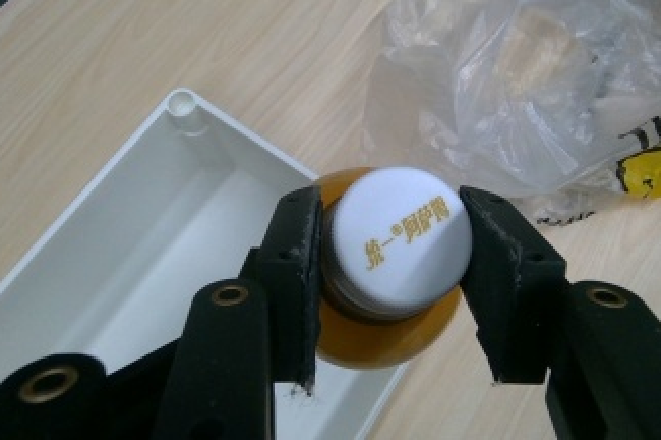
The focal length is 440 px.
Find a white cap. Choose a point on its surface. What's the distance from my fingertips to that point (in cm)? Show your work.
Where the fingertips would meet: pixel (389, 225), depth ≈ 11.4 cm
White cap: pixel (397, 241), depth ≈ 8.9 cm
Ahead = object depth − fingertip depth = 8.9 − 11.4 = -2.5 cm
Right of the fingertips ≈ 0.0 cm
Down from the fingertips ≈ 0.2 cm
Total distance = √(ahead² + right² + down²) = √((-2.5)² + 0.0² + 0.2²) = 2.5 cm
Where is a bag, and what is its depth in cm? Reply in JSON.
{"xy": [572, 90], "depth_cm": 29.4}
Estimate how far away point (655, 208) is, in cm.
33.4
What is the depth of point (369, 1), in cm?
38.1
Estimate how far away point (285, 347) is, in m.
0.076
